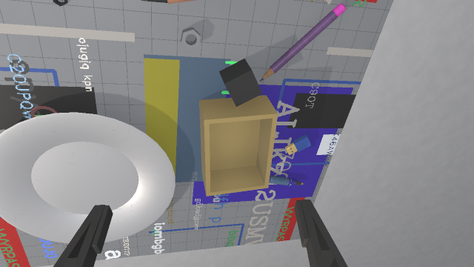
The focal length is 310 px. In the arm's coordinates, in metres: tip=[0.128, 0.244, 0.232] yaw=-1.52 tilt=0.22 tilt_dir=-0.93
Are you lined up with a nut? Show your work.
Nut: pixel (193, 43)
Spot straight below the gripper: (175, 41)
Offset right in the image ~ 0.016 m
Offset up in the image ~ -0.001 m
Image right, in the arm's axes = (cos(yaw), sin(yaw)) = (cos(-1.52), sin(-1.52)) = (0.051, -0.999)
Image up, in the arm's axes = (-sin(yaw), cos(yaw)) = (0.999, 0.051)
Move = offset right * image right + offset up * image up = 0.016 * (0.051, -0.999) + (-0.001) * (0.999, 0.051) = (0.000, -0.016) m
Target = tip + move = (0.128, 0.244) + (0.000, -0.016) = (0.128, 0.228) m
Length of the move = sqrt(0.000**2 + (-0.016)**2) = 0.016 m
Lined up (within 0.02 m)? 0.016 < 0.02, so yes
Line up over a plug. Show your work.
Plug: pixel (298, 144)
Spot straight below the gripper: (175, 41)
Offset right in the image ~ 0.134 m
Offset up in the image ~ -0.136 m
Image right, in the arm's axes = (cos(yaw), sin(yaw)) = (cos(-1.52), sin(-1.52)) = (0.051, -0.999)
Image up, in the arm's axes = (-sin(yaw), cos(yaw)) = (0.999, 0.051)
Move = offset right * image right + offset up * image up = 0.134 * (0.051, -0.999) + (-0.136) * (0.999, 0.051) = (-0.129, -0.141) m
Target = tip + move = (0.128, 0.244) + (-0.129, -0.141) = (-0.001, 0.103) m
Length of the move = sqrt((-0.129)**2 + (-0.141)**2) = 0.191 m
Lined up before the move (within 0.02 m)? 0.191 >= 0.02, so no
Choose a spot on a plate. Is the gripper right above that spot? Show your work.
Plate: pixel (81, 175)
Spot straight below the gripper: (175, 41)
Offset right in the image ~ -0.118 m
Offset up in the image ~ -0.140 m
Image right, in the arm's axes = (cos(yaw), sin(yaw)) = (cos(-1.52), sin(-1.52)) = (0.051, -0.999)
Image up, in the arm's axes = (-sin(yaw), cos(yaw)) = (0.999, 0.051)
Move = offset right * image right + offset up * image up = -0.118 * (0.051, -0.999) + (-0.140) * (0.999, 0.051) = (-0.146, 0.111) m
Target = tip + move = (0.128, 0.244) + (-0.146, 0.111) = (-0.018, 0.355) m
Length of the move = sqrt((-0.146)**2 + 0.111**2) = 0.183 m
Lined up (within 0.02 m)? 0.183 >= 0.02, so no
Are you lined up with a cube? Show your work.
Cube: pixel (241, 82)
Spot straight below the gripper: (175, 41)
Offset right in the image ~ 0.055 m
Offset up in the image ~ -0.034 m
Image right, in the arm's axes = (cos(yaw), sin(yaw)) = (cos(-1.52), sin(-1.52)) = (0.051, -0.999)
Image up, in the arm's axes = (-sin(yaw), cos(yaw)) = (0.999, 0.051)
Move = offset right * image right + offset up * image up = 0.055 * (0.051, -0.999) + (-0.034) * (0.999, 0.051) = (-0.031, -0.057) m
Target = tip + move = (0.128, 0.244) + (-0.031, -0.057) = (0.097, 0.187) m
Length of the move = sqrt((-0.031)**2 + (-0.057)**2) = 0.065 m
Lined up (within 0.02 m)? 0.065 >= 0.02, so no
